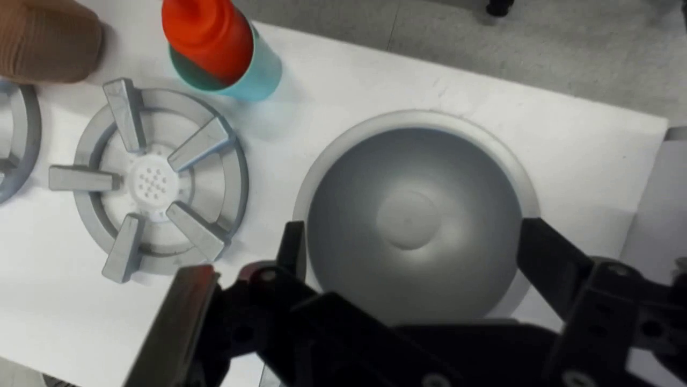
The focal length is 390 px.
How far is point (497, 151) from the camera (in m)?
0.267
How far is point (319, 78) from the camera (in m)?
0.284
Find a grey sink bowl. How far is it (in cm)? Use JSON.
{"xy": [416, 200], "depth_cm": 31.2}
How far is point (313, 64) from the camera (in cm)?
28.3
